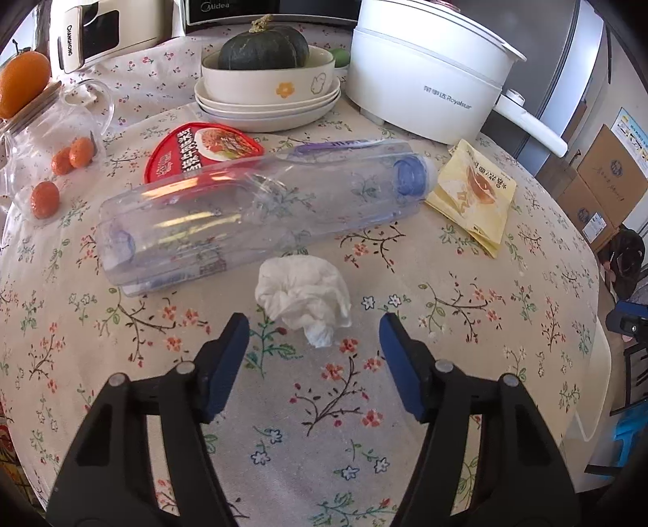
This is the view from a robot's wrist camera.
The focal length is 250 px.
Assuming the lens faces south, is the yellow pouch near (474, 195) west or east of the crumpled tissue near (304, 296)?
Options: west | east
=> west
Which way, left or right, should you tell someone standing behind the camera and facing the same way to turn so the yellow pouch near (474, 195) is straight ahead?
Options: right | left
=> right
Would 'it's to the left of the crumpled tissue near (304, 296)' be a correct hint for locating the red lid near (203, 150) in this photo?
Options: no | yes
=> yes
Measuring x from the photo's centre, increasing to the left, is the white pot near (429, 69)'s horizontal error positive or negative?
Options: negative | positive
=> negative
